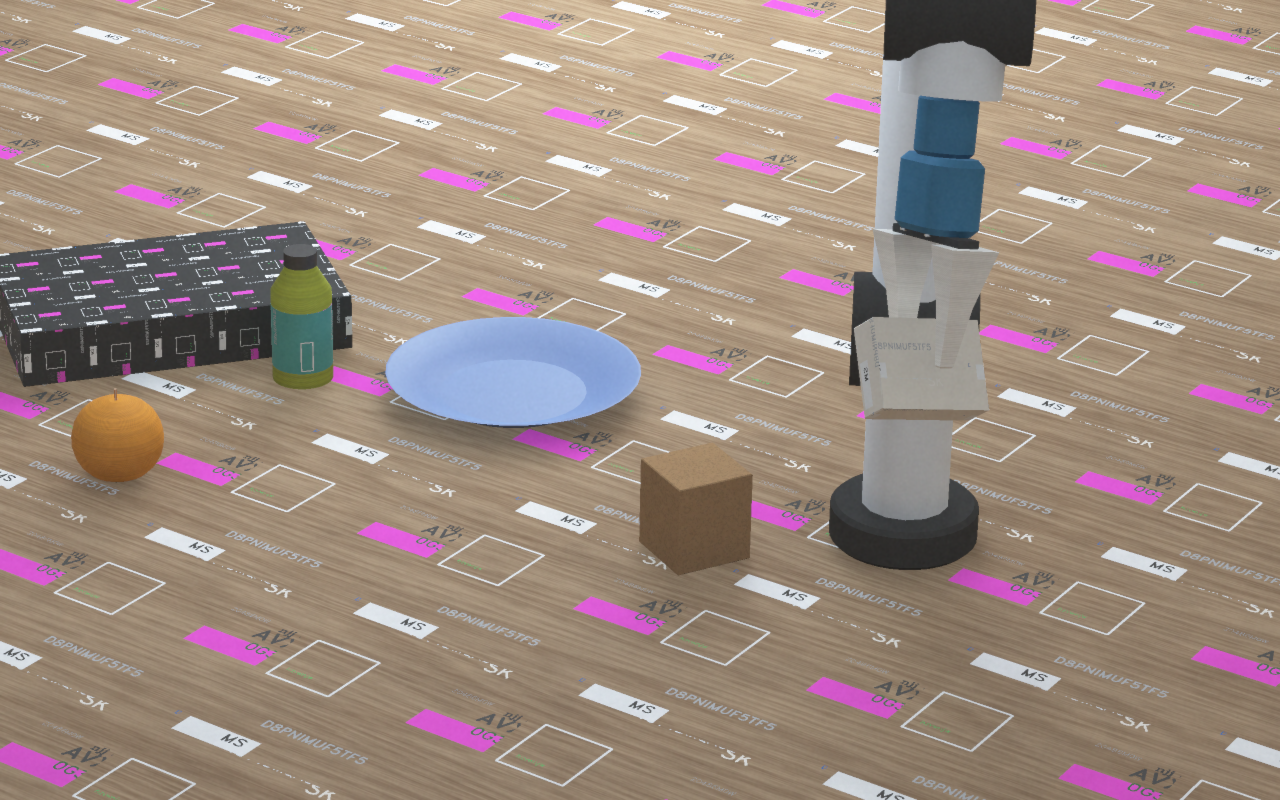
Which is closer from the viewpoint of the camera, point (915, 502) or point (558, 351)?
point (915, 502)

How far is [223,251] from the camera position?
3389mm

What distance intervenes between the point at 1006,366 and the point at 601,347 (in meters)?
0.37

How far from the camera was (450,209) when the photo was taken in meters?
3.63

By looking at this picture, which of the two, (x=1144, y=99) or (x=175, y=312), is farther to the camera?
(x=1144, y=99)

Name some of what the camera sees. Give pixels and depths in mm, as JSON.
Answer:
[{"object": "bottle", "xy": [301, 321], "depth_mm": 3216}]

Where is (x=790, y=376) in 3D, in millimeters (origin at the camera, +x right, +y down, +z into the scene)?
(138, -21, 3289)

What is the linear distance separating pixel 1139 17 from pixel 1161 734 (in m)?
1.64

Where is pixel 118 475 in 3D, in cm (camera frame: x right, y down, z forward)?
(-44.1, 6.4, 304.5)

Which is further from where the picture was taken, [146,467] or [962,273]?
[146,467]

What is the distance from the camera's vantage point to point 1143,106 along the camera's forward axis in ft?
12.89

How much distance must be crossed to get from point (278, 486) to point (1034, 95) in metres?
1.22

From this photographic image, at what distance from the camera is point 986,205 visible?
3666 millimetres

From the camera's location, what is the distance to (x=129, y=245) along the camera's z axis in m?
3.40

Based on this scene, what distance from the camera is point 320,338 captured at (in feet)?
10.60

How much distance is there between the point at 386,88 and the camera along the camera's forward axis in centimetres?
393.7

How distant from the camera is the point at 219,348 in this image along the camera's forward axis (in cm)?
328.4

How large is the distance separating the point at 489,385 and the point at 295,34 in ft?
3.16
